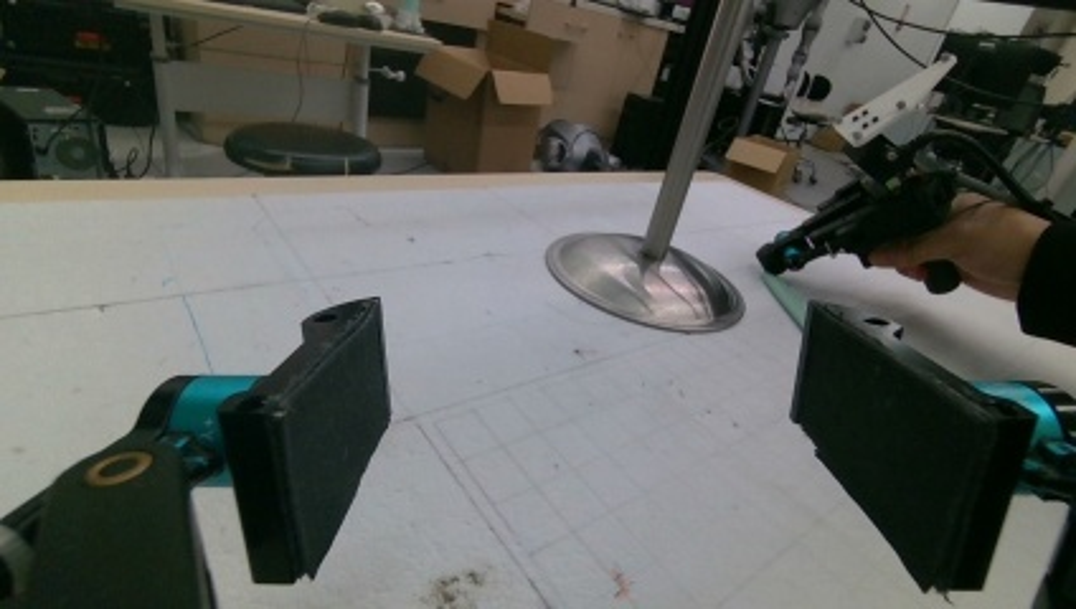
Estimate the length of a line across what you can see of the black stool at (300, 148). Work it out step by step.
Actual span ≈ 29.9 cm
Edge pixels: (224, 148), (376, 148)
Apparent span = 376 - 224 = 152 px
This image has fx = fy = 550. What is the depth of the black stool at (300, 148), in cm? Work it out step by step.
Depth = focal length × actual span / apparent span = 550 × 29.9 / 152 = 108.2 cm
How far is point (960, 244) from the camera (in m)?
0.397
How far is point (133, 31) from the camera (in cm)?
199.3
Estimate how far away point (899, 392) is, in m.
0.076
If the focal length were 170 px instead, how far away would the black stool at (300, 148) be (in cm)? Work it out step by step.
Depth = focal length × actual span / apparent span = 170 × 29.9 / 152 = 33.4 cm
